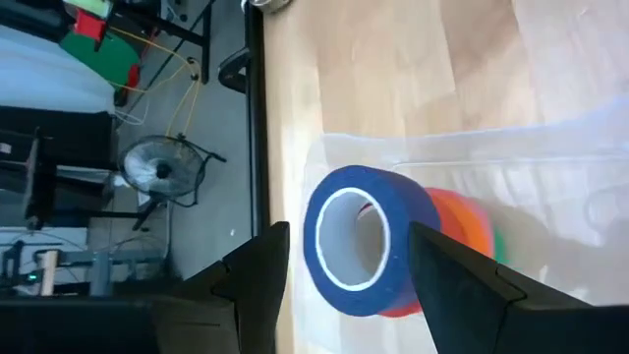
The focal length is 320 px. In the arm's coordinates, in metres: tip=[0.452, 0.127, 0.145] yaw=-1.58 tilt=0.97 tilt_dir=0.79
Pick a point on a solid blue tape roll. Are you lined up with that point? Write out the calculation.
Solid blue tape roll: at (355, 249)
Spot straight below the gripper: (381, 239)
Offset right in the picture ≈ -0.022 m
Offset up in the picture ≈ -0.002 m
Picture right, in the arm's axes = (cos(yaw), sin(yaw)) = (cos(-1.58), sin(-1.58)) = (-0.009, -1.000)
Picture up, in the arm's axes = (-sin(yaw), cos(yaw)) = (1.000, -0.009)
Move = offset right × picture right + offset up × picture up = -0.022 × (-0.009, -1.000) + (-0.002) × (1.000, -0.009) = (-0.002, 0.022) m
New position = tip + move = (0.452, 0.127) + (-0.002, 0.022) = (0.450, 0.149) m
Length of the move = √((-0.002)² + 0.022²) = 0.022 m
Lined up (within 0.02 m)? 0.022 ≥ 0.02, so no
